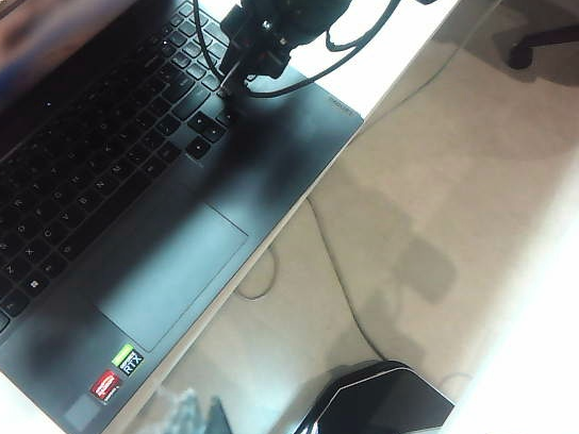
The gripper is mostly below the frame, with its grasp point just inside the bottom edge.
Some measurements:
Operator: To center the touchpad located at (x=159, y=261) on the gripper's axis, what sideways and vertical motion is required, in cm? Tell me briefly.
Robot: Move 6.4 cm to the left and 13.7 cm down.
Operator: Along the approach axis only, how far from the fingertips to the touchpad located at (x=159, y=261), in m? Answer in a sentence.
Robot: In the pointing direction, the distance still to close between the jaws and the touchpad located at (x=159, y=261) is 0.258 m.
